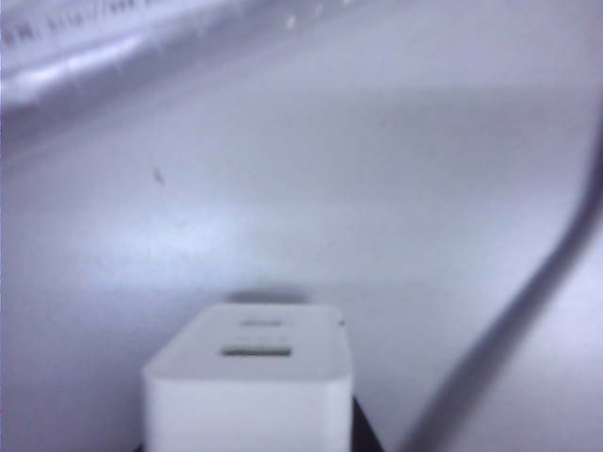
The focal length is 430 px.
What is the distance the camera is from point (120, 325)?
0.363ft

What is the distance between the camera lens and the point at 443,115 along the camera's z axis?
0.108 metres

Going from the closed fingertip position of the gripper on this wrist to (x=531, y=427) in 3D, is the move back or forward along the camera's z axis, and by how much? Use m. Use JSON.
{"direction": "forward", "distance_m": 0.020}

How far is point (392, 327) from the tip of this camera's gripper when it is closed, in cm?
3.7

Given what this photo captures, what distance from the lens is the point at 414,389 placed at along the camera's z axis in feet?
0.373

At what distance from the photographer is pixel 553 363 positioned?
0.114m

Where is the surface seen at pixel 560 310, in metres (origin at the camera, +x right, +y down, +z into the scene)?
(0.066, 0.022, 0.113)

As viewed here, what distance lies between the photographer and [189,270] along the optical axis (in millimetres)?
110

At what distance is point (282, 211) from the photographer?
0.109m

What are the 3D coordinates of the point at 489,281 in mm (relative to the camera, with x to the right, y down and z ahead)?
(47, 14, 112)

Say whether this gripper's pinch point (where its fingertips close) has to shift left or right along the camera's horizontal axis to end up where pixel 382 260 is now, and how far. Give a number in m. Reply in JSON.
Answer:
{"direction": "right", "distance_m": 0.028}

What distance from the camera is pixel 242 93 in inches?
4.18

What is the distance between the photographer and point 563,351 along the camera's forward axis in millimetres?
114

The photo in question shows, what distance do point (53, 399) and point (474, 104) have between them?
5.19 inches

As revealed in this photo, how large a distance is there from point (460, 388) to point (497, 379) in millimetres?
10

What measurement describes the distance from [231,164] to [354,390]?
67mm

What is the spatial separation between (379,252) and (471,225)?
0.025 metres

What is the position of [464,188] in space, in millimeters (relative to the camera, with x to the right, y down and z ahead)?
(40, -10, 110)

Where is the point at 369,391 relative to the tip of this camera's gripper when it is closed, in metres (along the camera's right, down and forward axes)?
(0.025, 0.006, 0.019)

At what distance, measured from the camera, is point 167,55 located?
10.2cm

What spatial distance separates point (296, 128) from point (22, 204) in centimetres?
7.1
